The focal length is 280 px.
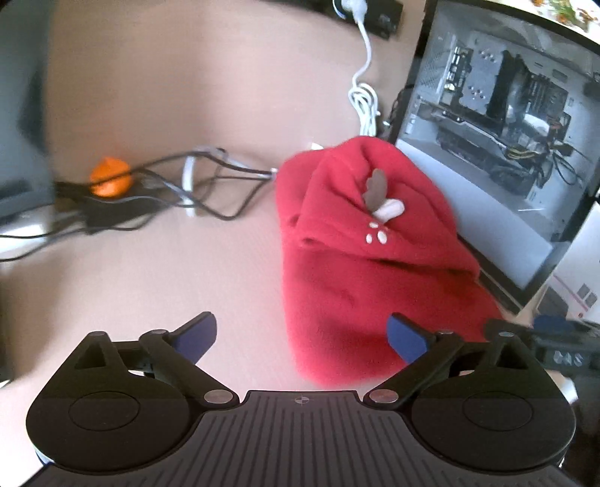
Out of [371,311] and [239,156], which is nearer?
[371,311]

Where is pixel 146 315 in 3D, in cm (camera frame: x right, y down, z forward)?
(-13.9, 6.0, 21.8)

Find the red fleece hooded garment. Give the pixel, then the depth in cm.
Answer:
(359,277), 22.0 cm

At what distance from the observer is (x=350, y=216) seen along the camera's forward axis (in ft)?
0.783

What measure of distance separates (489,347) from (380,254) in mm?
157

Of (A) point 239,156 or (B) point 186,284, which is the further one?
(A) point 239,156

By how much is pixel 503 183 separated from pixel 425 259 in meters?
0.235

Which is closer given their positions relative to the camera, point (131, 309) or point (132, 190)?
point (131, 309)

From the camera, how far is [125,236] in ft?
0.949

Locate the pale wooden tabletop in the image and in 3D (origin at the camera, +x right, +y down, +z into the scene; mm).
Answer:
(157, 285), at (-142, 37, 248)

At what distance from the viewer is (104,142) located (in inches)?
12.18

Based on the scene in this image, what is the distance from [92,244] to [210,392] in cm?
31.0

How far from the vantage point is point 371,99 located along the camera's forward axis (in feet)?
1.538

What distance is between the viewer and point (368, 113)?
490 millimetres

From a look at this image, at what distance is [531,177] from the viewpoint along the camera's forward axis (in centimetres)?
28.1

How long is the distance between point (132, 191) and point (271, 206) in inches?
7.78

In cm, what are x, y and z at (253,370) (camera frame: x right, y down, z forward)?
(-3.8, 9.7, 20.4)

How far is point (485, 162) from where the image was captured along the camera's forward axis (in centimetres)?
34.3

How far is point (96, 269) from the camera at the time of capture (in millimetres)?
240

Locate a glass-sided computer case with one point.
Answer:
(499, 123)
